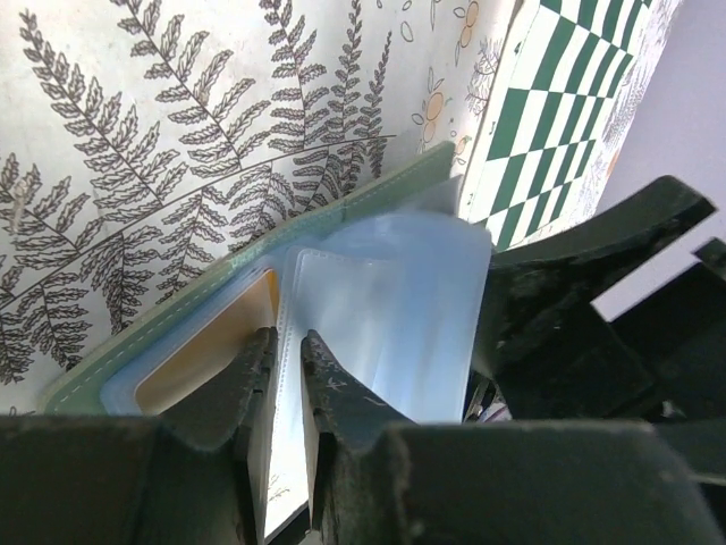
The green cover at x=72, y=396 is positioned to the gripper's left.
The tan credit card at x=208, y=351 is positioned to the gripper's left.
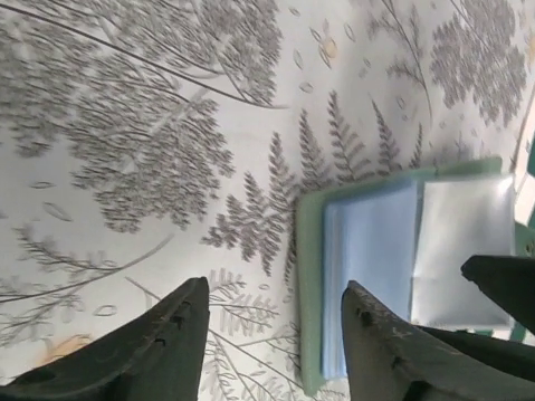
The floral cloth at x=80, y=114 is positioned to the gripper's left.
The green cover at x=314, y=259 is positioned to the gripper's right.
